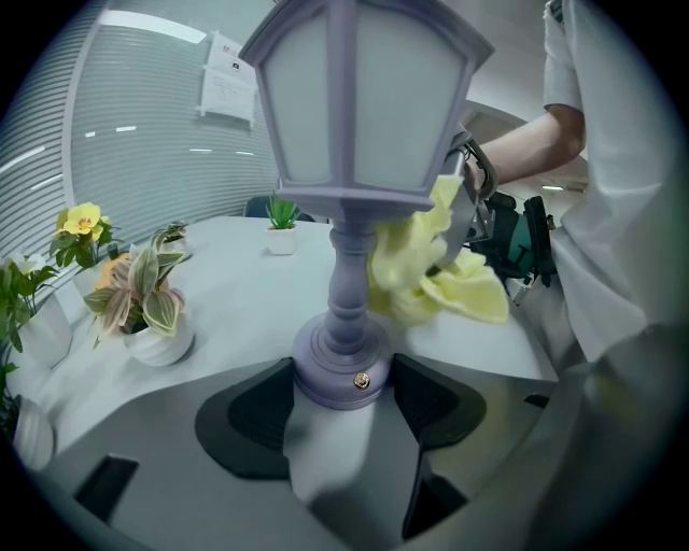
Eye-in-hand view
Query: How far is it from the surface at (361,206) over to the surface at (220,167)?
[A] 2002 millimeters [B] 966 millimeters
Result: B
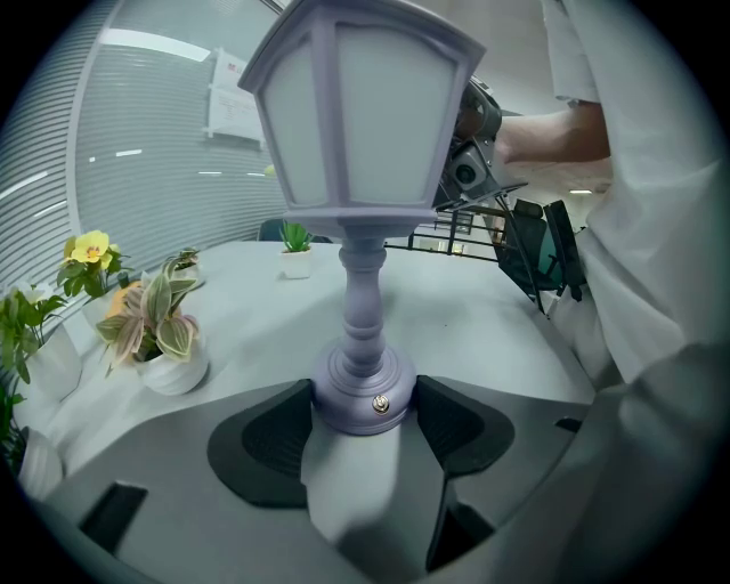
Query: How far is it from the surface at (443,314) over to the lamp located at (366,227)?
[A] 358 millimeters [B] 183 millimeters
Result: B
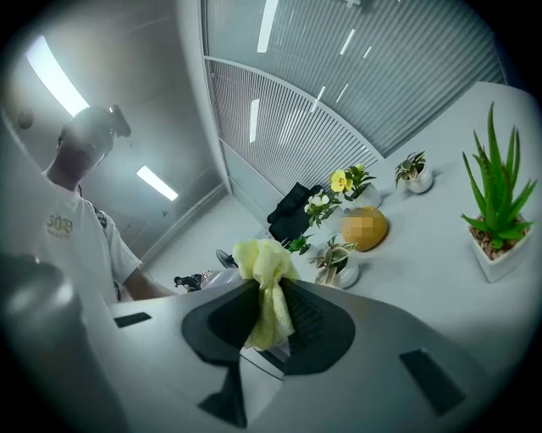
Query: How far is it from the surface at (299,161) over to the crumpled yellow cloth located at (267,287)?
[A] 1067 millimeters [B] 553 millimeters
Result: A
